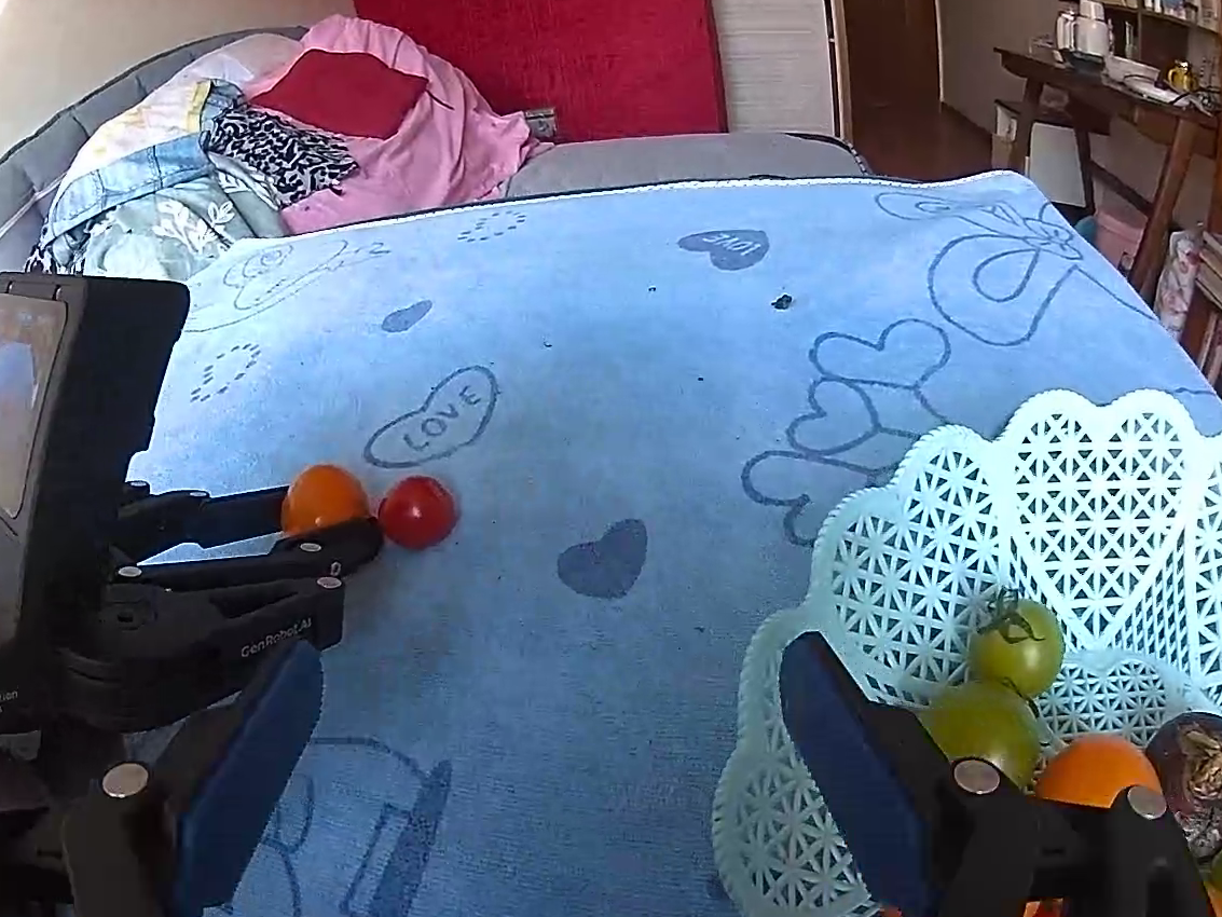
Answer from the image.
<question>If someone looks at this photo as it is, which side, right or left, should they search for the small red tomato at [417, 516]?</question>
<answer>Left</answer>
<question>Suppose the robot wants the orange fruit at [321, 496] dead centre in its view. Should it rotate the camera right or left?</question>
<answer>Left</answer>
